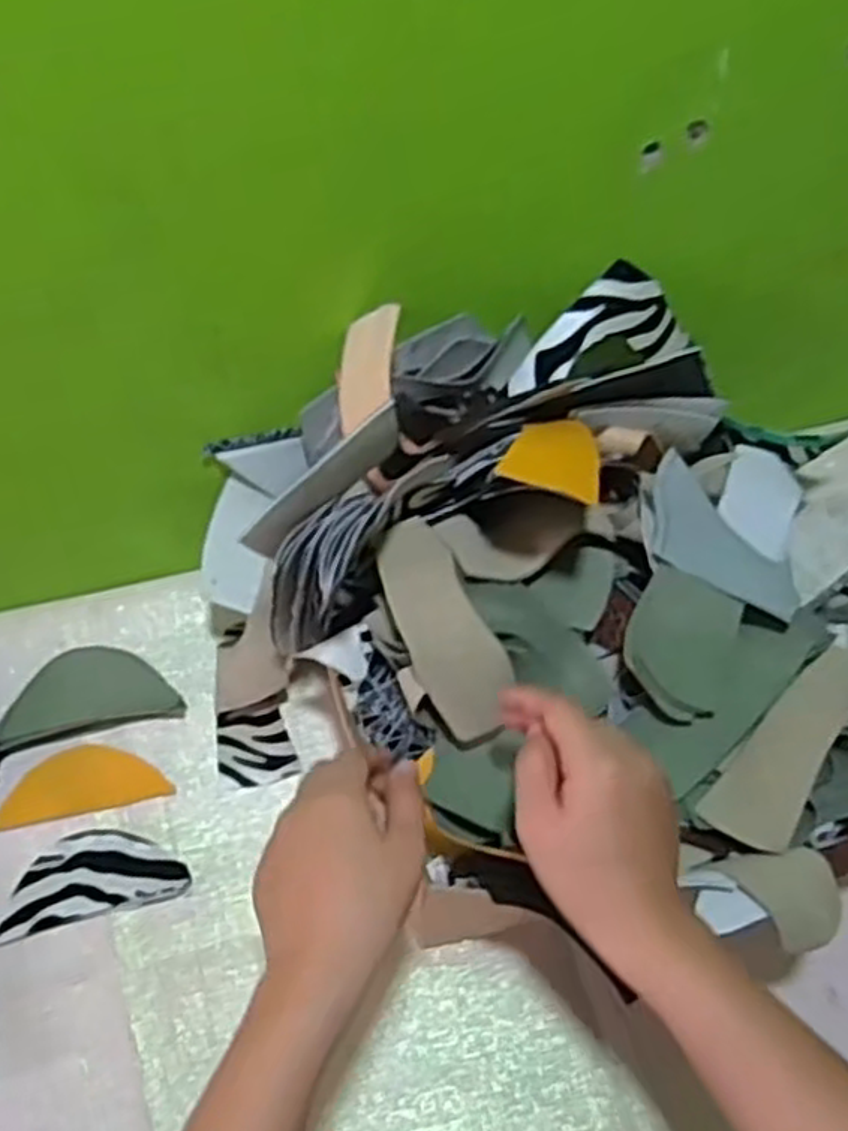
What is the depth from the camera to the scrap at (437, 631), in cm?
53.7
